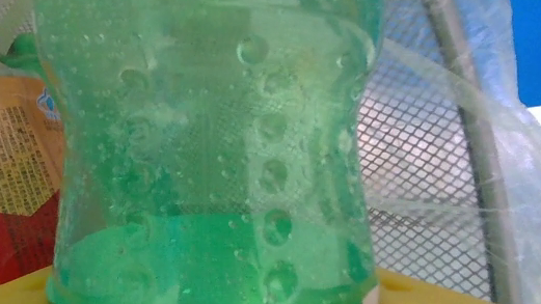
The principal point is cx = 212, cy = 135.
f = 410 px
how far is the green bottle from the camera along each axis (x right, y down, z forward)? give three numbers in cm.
0.0, 0.2, 6.4

